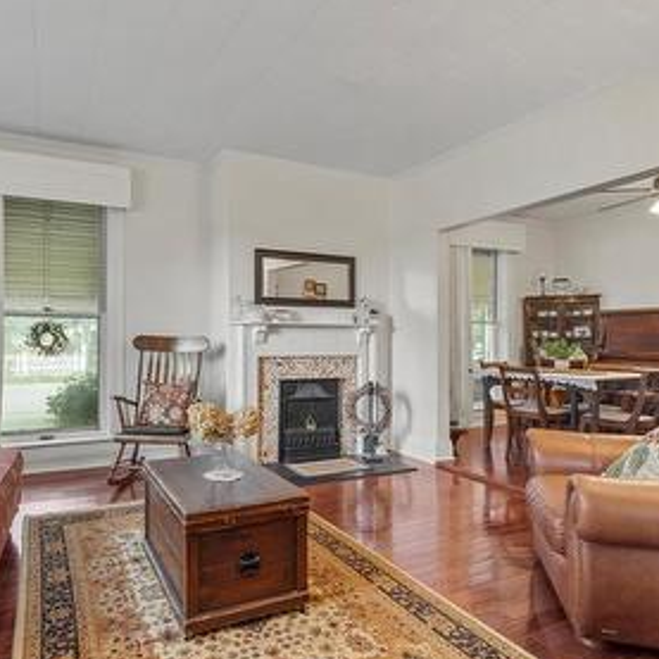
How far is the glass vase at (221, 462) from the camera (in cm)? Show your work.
Edges: (223, 441), (223, 482)
Physical size ≈ 18.2 cm
Size in pixels = 482 - 441 = 41 px
Focal length ≈ 500 px
Distance from the camera = focal length · physical size / size in pixels = 500 · 18.2 / 41 = 222.0 cm
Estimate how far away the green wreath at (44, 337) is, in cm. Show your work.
Edges: (24, 340), (69, 340)
Physical size ≈ 37.0 cm
Size in pixels = 69 - 24 = 45 px
Distance from the camera = focal length · physical size / size in pixels = 500 · 37.0 / 45 = 411.1 cm
